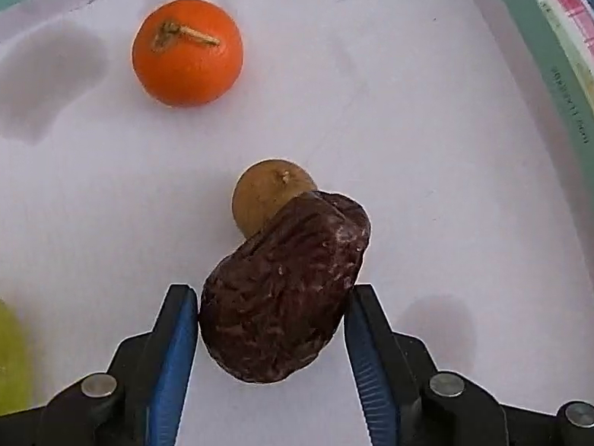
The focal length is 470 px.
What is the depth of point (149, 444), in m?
0.07
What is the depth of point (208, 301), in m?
0.12
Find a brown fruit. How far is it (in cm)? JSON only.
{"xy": [268, 195], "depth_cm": 13.0}
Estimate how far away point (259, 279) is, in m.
0.11
